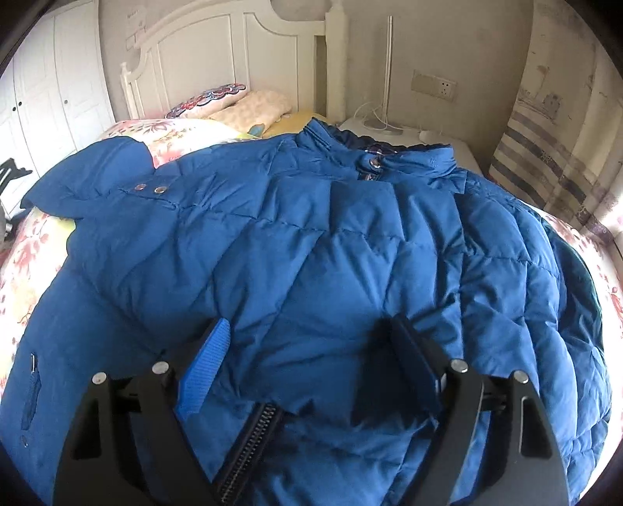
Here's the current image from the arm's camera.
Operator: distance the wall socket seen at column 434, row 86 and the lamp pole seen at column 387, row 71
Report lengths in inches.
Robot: Going straight from the wall socket seen at column 434, row 86 to the lamp pole seen at column 387, row 71 covers 7.3in.
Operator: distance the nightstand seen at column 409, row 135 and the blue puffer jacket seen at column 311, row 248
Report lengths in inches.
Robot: Going straight from the nightstand seen at column 409, row 135 to the blue puffer jacket seen at column 311, row 248 covers 31.4in.
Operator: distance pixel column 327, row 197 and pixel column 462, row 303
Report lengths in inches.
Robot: Going straight from pixel column 327, row 197 to pixel column 462, row 303 covers 4.4in.
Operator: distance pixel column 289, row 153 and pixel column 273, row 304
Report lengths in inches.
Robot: Going straight from pixel column 289, row 153 to pixel column 273, row 304 covers 6.8in.
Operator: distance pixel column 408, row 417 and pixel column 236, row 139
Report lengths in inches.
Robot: Going straight from pixel column 408, row 417 to pixel column 236, row 139 covers 15.9in.
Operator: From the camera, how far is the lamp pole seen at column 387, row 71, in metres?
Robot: The lamp pole seen at column 387, row 71 appears at a camera distance of 0.649m.
